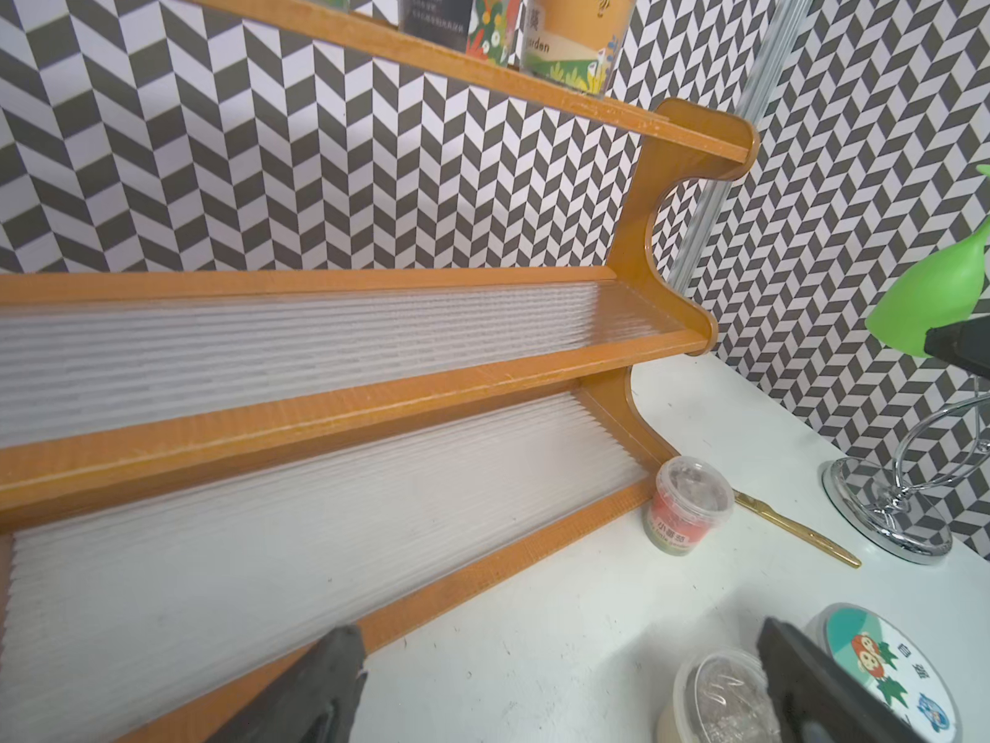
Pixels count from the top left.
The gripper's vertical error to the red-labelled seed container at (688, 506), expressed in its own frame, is 15 cm down.
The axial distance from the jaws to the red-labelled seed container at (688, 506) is 21 cm.
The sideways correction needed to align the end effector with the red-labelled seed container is 13 cm to the right.
